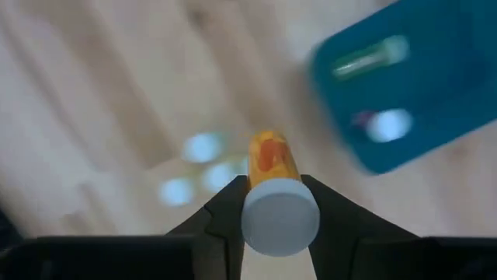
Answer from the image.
The distance from the gripper fingertips to the white cap at [279, 214] is what?
34 mm
How far ahead along the tool axis is the basket at [411, 93] from the TCP?
176 mm
Need the vertical delta between the gripper's pointing axis and the basket at [411, 93] in end-effector coordinates.
Up: 9 mm
Which way should I jog the tool to line it up with the basket at [411, 93], left or right?
Right
